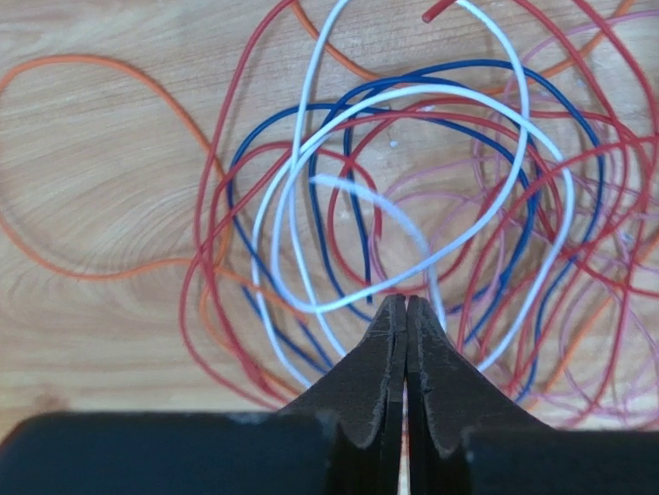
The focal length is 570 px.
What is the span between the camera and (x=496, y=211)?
7.02 inches

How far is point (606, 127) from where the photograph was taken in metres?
0.16

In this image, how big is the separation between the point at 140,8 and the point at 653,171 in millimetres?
166

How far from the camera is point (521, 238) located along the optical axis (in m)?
0.18

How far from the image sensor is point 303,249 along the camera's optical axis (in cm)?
20.1

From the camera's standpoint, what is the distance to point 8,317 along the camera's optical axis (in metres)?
0.24

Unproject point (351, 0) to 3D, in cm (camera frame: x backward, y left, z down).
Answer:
(-16.5, -0.7, -7.2)

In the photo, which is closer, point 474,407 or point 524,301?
point 474,407

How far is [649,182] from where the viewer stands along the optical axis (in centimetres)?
16.3

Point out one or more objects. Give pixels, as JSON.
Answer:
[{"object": "white cable", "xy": [396, 214]}, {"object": "cables", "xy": [433, 184]}]

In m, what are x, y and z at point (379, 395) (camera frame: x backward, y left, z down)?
(-0.083, -0.008, 0.022)

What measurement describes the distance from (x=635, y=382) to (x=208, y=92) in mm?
179

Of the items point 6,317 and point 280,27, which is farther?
point 6,317

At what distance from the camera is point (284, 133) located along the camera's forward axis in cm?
18.6

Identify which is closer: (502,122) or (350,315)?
(502,122)

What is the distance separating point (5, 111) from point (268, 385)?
133 millimetres

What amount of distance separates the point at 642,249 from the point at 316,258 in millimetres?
110

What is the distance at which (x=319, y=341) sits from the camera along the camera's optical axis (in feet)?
0.70
